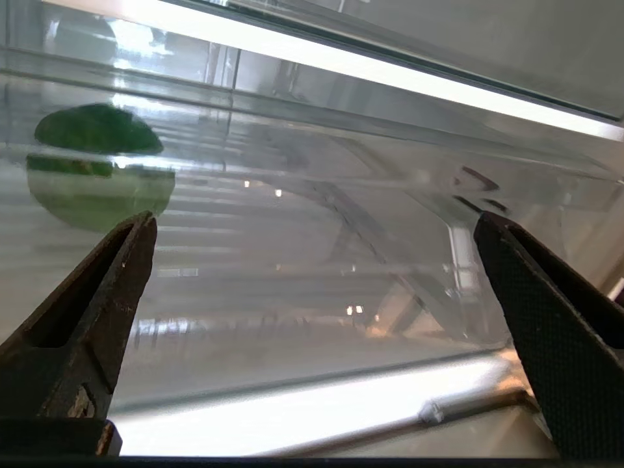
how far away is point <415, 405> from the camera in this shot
28.1cm.
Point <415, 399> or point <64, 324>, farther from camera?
Point <415, 399>.
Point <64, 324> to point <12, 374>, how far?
1.6cm.
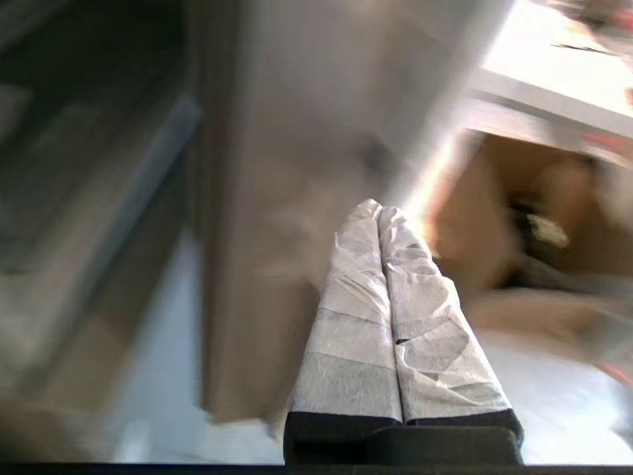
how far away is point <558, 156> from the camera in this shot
147.5cm.
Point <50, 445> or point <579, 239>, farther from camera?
Point <579, 239>.
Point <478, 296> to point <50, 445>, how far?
115.2cm.
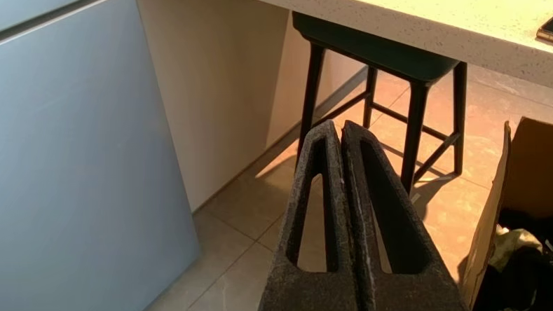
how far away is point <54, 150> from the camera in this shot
76.4cm.
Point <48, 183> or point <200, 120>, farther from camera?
Point <200, 120>.
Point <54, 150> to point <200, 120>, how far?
41.9cm.
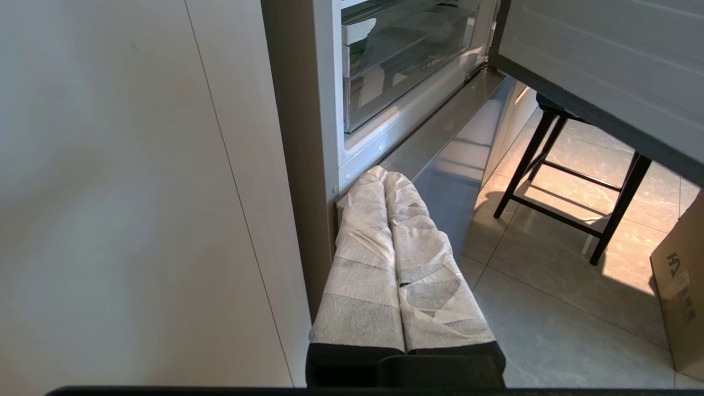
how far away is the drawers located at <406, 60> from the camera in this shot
55.8cm.
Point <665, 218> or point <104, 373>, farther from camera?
Point <665, 218>.
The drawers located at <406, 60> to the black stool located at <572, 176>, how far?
146.0cm.
